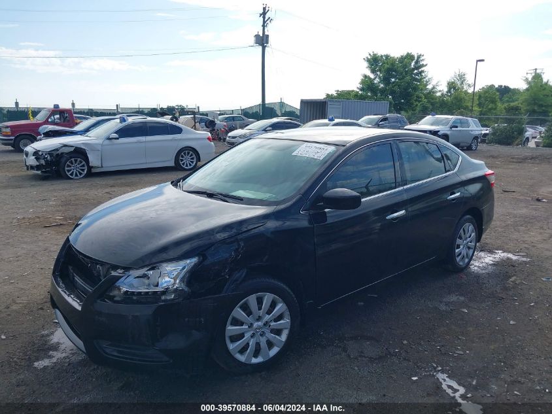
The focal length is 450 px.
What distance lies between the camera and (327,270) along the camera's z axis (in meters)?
3.56

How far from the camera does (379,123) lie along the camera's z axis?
72.5 ft

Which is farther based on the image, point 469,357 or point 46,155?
point 46,155

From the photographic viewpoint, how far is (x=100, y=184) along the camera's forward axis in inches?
436

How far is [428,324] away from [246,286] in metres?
1.93

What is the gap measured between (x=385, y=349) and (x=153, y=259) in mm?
1991

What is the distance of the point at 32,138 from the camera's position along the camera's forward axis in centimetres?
1954

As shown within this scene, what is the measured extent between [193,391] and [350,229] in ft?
5.60

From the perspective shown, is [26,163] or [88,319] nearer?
[88,319]

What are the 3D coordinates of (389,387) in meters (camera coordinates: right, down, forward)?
(0.79, 1.25, 3.09)

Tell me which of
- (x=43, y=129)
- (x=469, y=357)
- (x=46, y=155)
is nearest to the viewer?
(x=469, y=357)

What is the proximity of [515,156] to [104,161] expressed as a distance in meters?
17.8

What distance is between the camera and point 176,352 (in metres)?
2.78

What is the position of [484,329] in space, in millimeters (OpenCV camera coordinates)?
(1842, 1081, 3950)

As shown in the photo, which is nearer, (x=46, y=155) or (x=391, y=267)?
(x=391, y=267)

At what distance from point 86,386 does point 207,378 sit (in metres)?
0.83

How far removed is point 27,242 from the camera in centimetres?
622

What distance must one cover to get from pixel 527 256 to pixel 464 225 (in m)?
1.44

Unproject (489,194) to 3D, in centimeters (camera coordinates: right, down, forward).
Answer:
(262, -15, 548)

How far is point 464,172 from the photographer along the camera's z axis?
16.8ft

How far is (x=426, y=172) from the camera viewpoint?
4.62 metres

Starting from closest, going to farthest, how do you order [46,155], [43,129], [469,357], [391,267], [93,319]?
[93,319]
[469,357]
[391,267]
[46,155]
[43,129]

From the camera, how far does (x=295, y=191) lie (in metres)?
3.55
